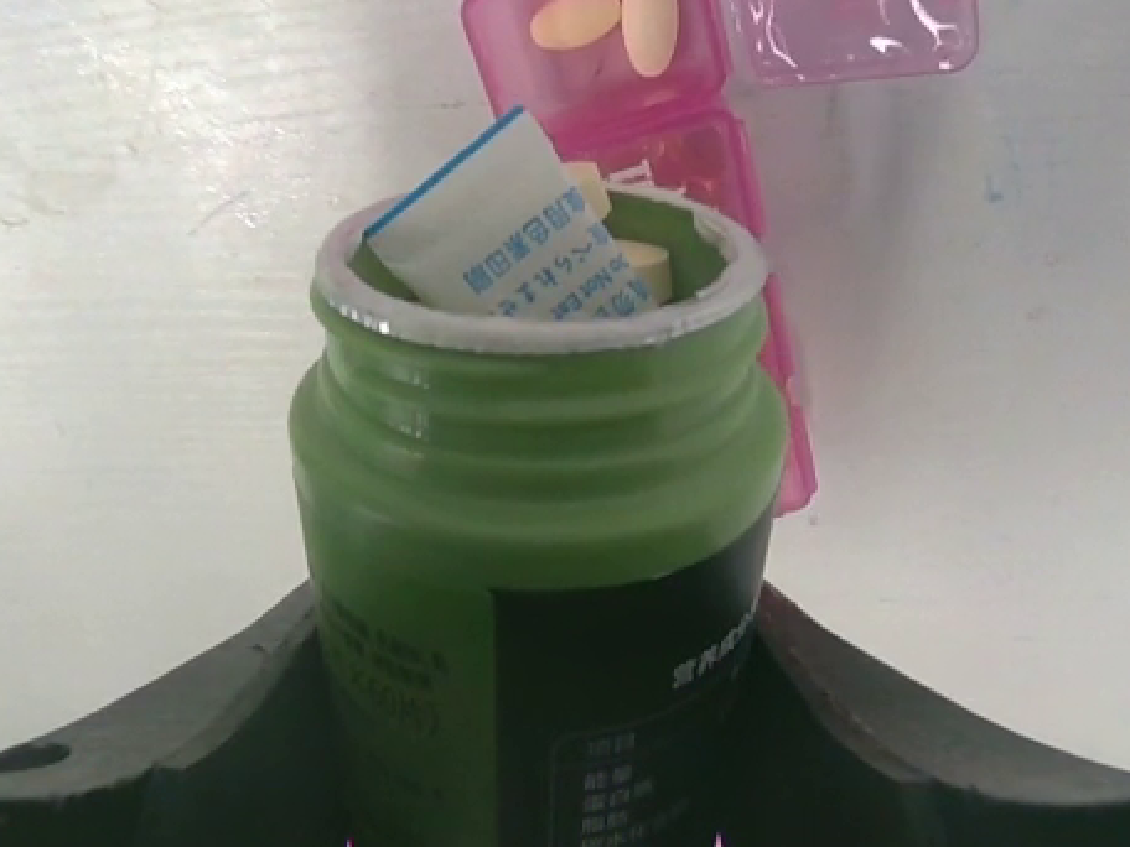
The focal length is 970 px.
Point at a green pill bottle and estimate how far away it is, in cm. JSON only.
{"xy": [538, 499], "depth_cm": 8.1}
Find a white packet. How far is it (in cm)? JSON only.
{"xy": [496, 238], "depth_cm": 10.0}
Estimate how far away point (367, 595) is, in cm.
8.9
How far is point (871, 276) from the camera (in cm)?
19.4
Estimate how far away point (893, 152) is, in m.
0.180
